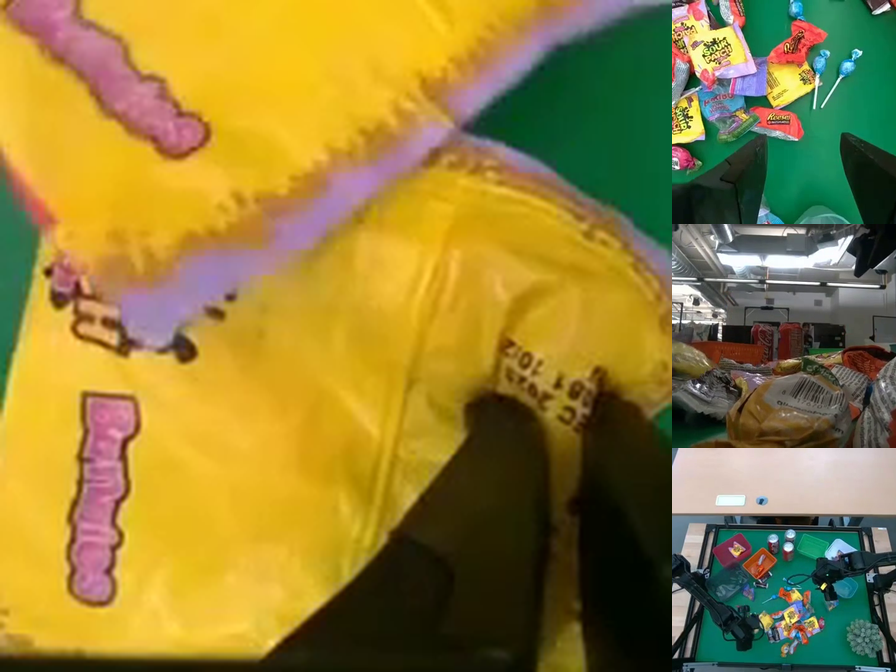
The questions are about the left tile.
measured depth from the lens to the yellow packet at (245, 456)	114 mm
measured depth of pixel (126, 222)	99 mm
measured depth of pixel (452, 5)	110 mm
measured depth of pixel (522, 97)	149 mm
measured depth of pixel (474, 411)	103 mm
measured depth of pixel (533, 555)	71 mm
